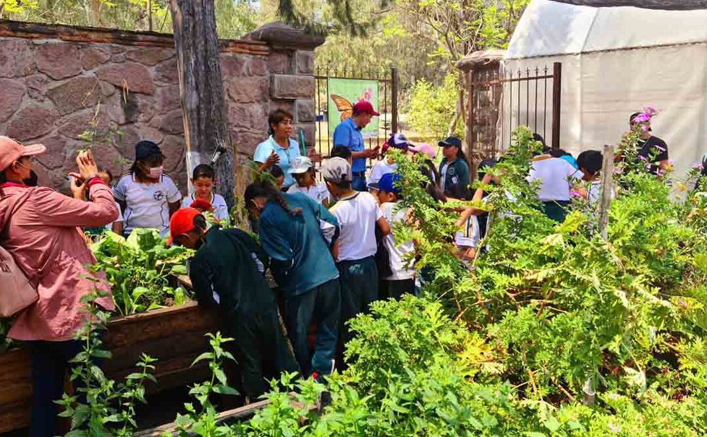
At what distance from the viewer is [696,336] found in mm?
2680

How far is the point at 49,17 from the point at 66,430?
18.5 metres

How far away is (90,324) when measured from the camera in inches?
108

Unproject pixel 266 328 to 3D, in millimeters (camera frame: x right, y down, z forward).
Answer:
(-526, 659, 3805)

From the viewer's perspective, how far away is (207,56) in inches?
226

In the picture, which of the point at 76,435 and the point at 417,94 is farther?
the point at 417,94

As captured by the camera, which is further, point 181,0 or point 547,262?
point 181,0

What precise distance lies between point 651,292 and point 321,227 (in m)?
2.25

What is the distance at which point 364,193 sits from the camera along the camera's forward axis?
15.1 feet

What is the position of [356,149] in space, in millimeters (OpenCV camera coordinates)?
(32, -740, 6781)

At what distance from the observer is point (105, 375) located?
3385 millimetres

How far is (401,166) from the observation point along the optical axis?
2945 millimetres

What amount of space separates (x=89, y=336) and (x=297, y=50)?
484cm

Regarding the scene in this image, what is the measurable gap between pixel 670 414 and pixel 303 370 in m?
2.65

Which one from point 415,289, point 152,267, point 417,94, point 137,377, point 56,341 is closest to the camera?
point 137,377

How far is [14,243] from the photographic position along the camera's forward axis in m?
3.08

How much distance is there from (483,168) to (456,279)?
0.69 m

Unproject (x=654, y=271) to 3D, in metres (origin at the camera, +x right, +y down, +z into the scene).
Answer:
(1.45, 0.26, 3.05)

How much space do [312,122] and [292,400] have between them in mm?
5245

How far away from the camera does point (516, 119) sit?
12.1 meters

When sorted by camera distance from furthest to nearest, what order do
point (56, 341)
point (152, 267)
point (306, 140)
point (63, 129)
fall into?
point (306, 140)
point (63, 129)
point (152, 267)
point (56, 341)

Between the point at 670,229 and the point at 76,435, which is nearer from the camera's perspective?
the point at 76,435

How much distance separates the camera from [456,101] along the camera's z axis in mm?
19938
